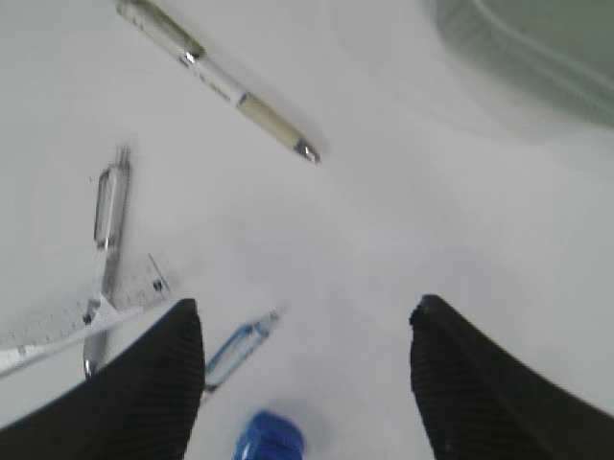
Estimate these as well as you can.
1. In this wrist-cam shot, is the blue pencil sharpener on the left or the right side of the fingers?
Left.
2. The pen at (x=193, y=57), left or right of the fingertips, and how much?
5.8 centimetres left.
3. What forward distance along the gripper's pointing direction separates the fingertips from the blue pencil sharpener?
10.0 centimetres.
4. How far does the arm still need to advance before the fingertips are even with the pen at (x=193, y=57)?
17.3 centimetres.
5. In the camera on the hand, the blue pencil sharpener is how much up or down from the gripper center line?
16.4 centimetres down.
